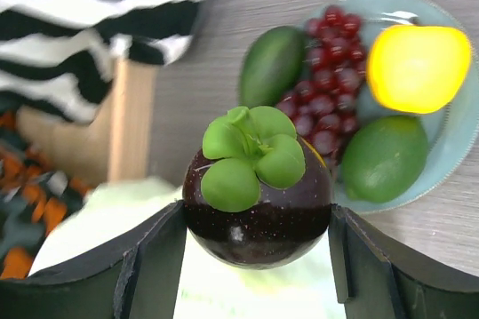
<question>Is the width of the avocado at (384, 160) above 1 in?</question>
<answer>Yes.</answer>
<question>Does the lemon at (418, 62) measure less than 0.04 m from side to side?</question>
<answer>No.</answer>
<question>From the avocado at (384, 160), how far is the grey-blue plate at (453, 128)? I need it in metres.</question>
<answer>About 0.079 m.</answer>
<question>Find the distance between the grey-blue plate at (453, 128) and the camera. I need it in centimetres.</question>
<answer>Somewhere near 30.8 cm.</answer>
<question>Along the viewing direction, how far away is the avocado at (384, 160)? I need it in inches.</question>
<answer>Estimated at 11.3 in.</answer>
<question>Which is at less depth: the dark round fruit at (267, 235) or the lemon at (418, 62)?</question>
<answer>It's the dark round fruit.</answer>
